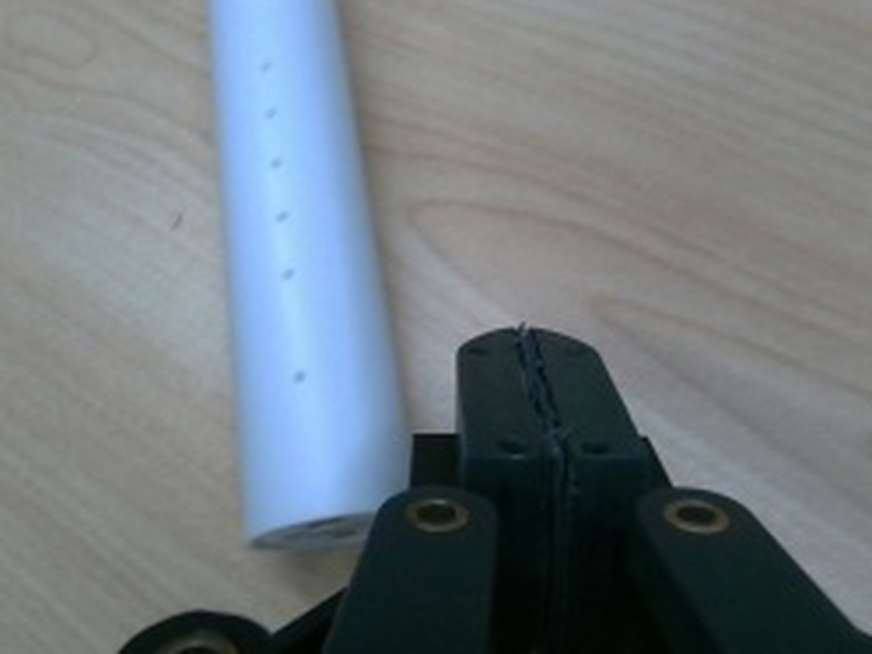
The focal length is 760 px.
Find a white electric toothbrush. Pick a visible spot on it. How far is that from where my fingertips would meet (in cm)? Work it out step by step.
Where the fingertips would meet: pixel (517, 386), depth ≈ 11.2 cm
White electric toothbrush: pixel (320, 421), depth ≈ 11.5 cm
Forward = object depth − fingertip depth = 11.5 − 11.2 = 0.3 cm
Right of the fingertips ≈ -2.9 cm
Down from the fingertips ≈ 0.5 cm
Distance = √(forward² + right² + down²) = √(0.3² + (-2.9)² + 0.5²) = 3.0 cm
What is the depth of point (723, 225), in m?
0.14
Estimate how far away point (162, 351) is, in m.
0.14
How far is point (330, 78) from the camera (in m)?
0.14
